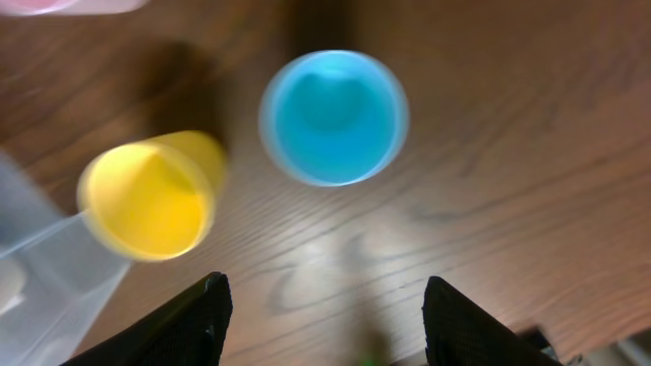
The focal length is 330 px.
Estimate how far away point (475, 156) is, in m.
0.278
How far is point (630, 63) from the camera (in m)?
0.254
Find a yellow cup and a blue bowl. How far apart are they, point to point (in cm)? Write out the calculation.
Yellow cup: pixel (150, 187), depth ≈ 24.9 cm
Blue bowl: pixel (333, 110), depth ≈ 25.8 cm
Offset in the image plane ≈ 15.1 cm
Depth offset = 25.8 - 24.9 = 0.9 cm
Total distance = √(offset in the image plane² + depth offset²) = √(15.1² + 0.9²) = 15.1 cm
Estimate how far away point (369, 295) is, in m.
0.328
